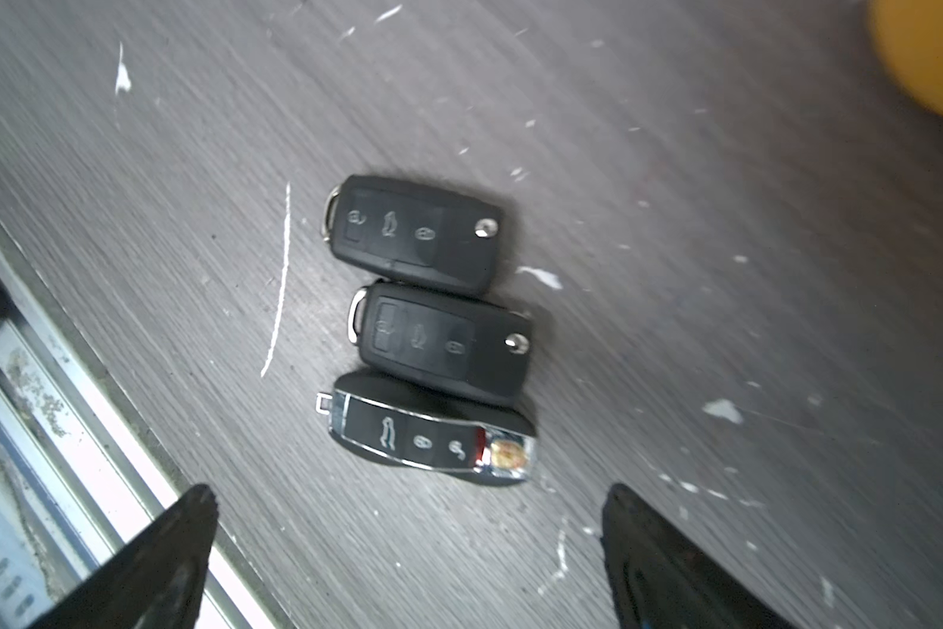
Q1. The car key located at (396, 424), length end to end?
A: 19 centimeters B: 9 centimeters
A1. B

